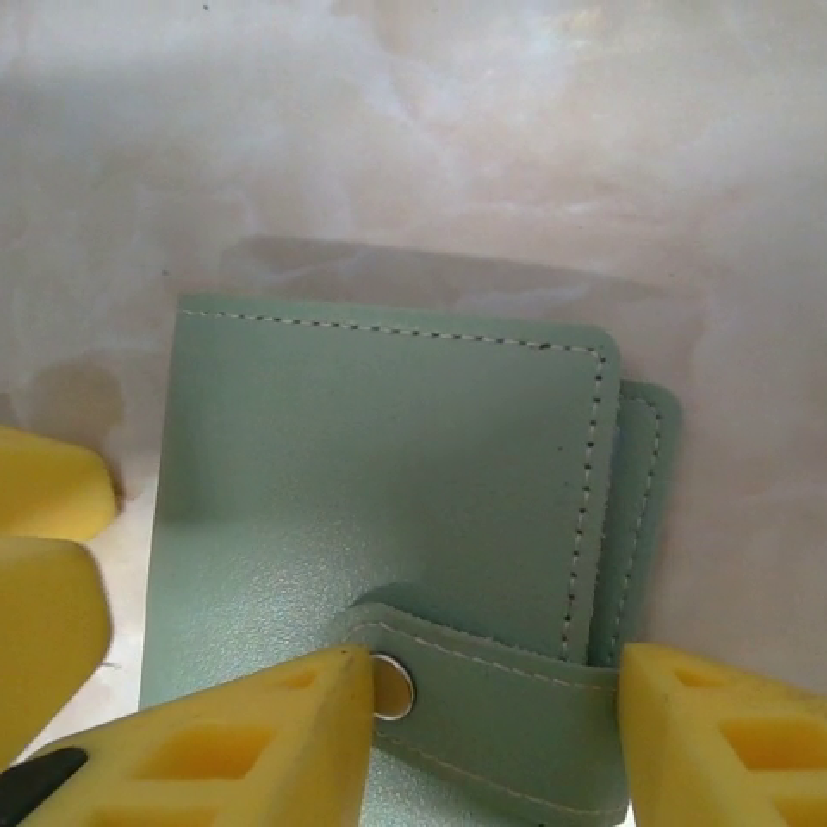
The correct sideways move for the gripper to avoid the snap button is to the right.
camera-frame move from the card holder at (452, 478) to the snap button at (395, 690): 1 centimeter to the left, 3 centimeters down and 0 centimeters forward
